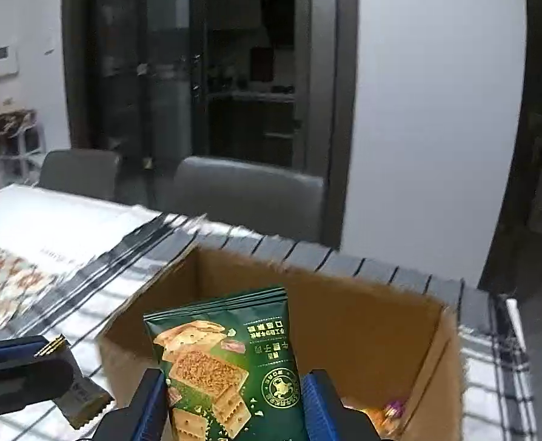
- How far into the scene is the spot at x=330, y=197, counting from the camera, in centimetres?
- It's roughly 147.3 centimetres from the lens.
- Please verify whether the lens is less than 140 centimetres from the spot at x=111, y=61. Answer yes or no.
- No
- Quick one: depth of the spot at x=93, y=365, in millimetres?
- I'd estimate 381 millimetres.
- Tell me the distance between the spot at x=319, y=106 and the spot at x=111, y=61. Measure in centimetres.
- I get 116.5 centimetres.
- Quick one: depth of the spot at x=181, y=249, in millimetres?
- Maybe 661 millimetres.
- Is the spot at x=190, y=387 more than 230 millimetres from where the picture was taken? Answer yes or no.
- No
